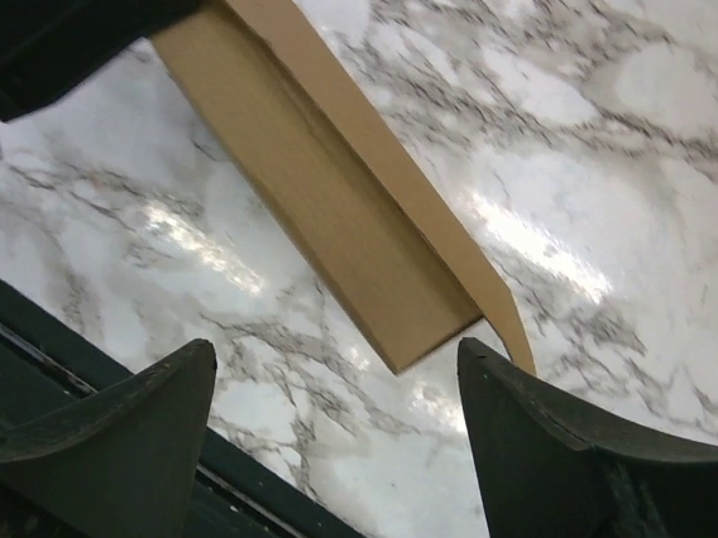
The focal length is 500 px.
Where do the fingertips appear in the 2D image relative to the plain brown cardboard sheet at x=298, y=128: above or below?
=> Below.
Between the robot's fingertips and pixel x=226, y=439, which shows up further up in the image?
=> The robot's fingertips.
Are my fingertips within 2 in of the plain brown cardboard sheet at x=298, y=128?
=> No.
